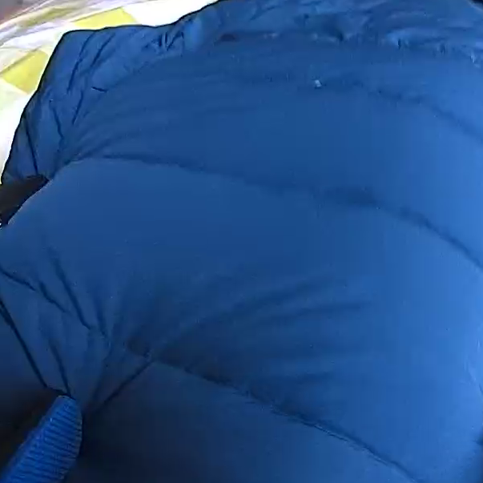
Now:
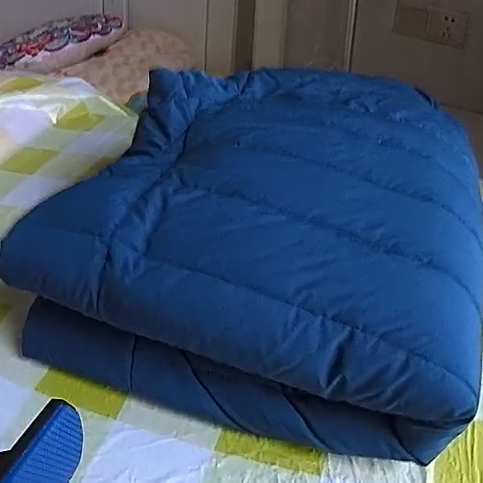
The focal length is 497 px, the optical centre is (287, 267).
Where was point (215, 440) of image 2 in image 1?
hidden
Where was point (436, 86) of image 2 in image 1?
out of view
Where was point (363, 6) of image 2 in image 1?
out of view
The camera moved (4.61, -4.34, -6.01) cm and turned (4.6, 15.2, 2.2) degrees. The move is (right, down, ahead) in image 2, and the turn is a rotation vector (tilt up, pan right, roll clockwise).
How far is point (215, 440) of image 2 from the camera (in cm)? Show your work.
Same point in image 1: hidden, so can't triangulate
Depth: about 25.4 cm
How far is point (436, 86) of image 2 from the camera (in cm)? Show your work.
Same point in image 1: out of view, so can't triangulate
Depth: about 118.6 cm
